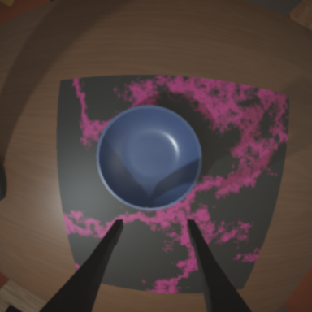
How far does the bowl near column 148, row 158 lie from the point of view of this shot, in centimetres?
18.7
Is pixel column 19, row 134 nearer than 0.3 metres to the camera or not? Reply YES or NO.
YES
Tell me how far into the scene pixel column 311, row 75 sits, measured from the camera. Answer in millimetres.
152
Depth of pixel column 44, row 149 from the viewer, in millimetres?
203
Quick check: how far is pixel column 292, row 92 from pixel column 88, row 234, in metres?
0.342
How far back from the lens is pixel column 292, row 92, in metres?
0.161
